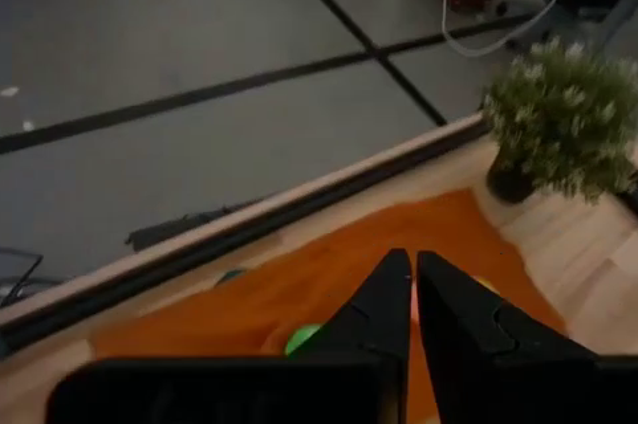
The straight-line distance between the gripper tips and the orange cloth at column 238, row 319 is 33.5 centimetres.
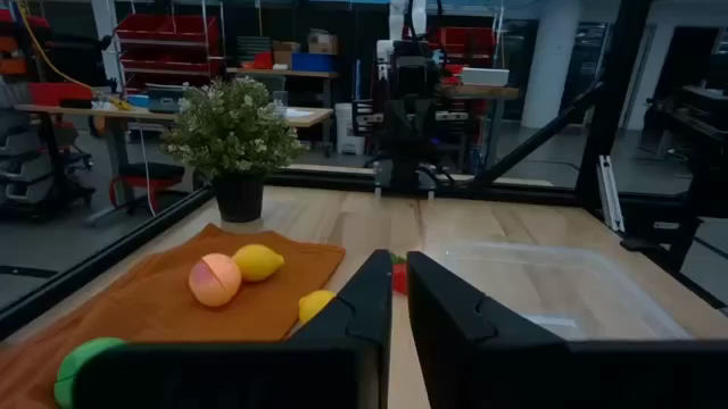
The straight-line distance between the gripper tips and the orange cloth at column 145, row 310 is 34.1 centimetres.
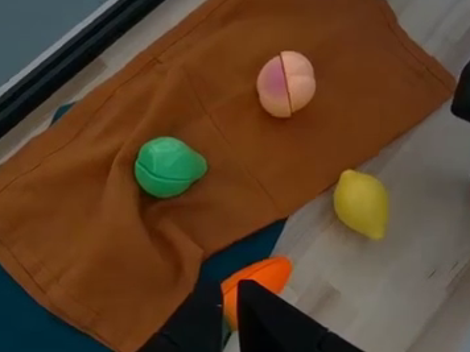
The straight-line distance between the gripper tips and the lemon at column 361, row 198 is 27.7 centimetres.
